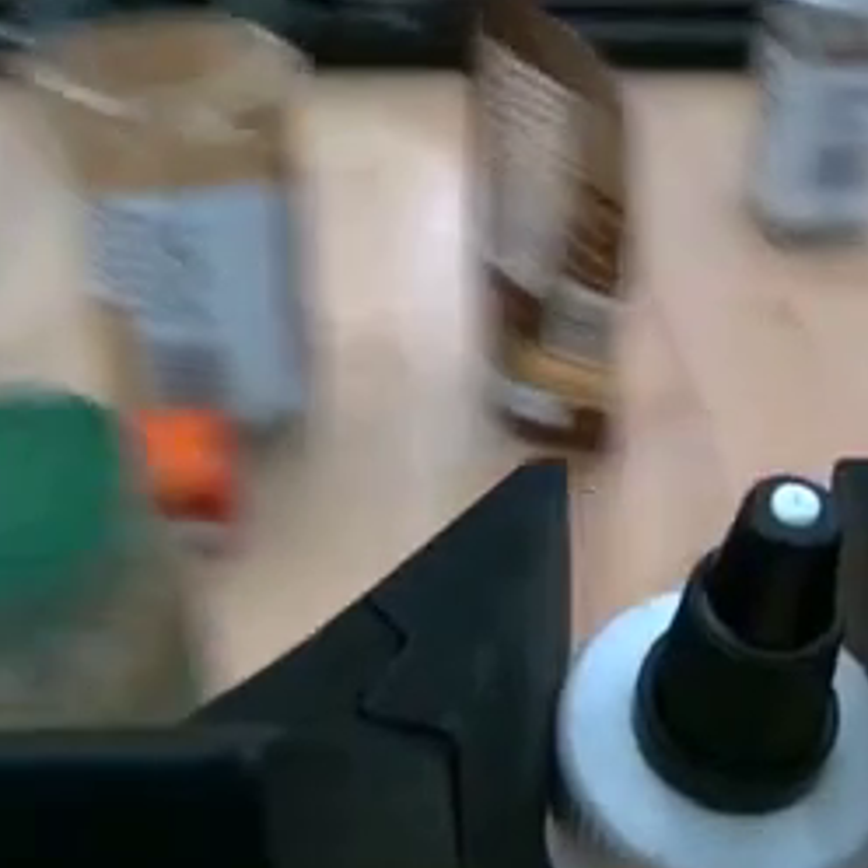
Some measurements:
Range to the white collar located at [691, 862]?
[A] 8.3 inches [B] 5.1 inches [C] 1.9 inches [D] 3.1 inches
D
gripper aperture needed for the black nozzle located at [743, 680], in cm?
1.3 centimeters
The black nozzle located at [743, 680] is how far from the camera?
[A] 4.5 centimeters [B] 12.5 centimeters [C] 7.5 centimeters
C
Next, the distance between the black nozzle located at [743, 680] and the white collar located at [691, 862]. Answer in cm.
1.4 centimeters
